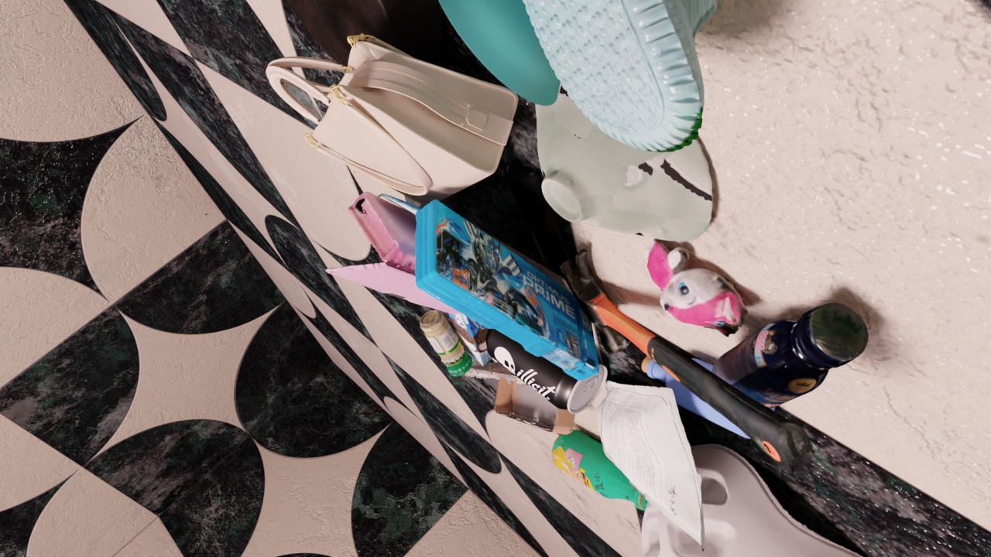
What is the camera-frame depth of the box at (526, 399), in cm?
106.9
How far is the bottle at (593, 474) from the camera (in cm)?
104.9
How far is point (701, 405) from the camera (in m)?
0.641
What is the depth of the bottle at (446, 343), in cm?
106.1
